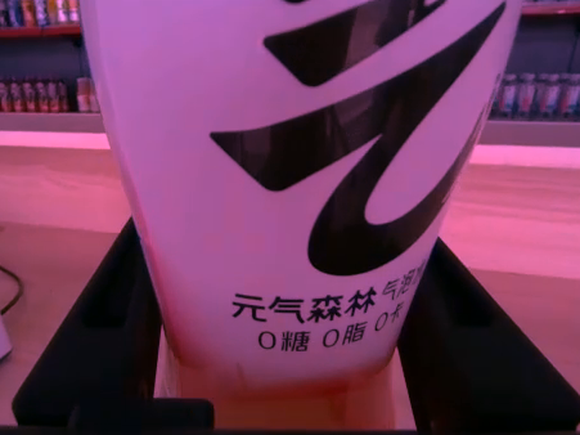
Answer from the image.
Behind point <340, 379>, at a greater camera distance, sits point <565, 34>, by 167.0 centimeters.
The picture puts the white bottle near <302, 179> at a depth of 5.7 centimeters.
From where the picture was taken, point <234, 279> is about 6.7 centimeters away.
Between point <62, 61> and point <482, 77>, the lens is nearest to point <482, 77>.
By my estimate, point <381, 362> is 9.1 centimeters from the camera.
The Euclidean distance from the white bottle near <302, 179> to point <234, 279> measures 2.1 centimeters.
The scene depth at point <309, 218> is 6.1 centimeters.
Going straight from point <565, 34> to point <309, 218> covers 212.7 centimeters.
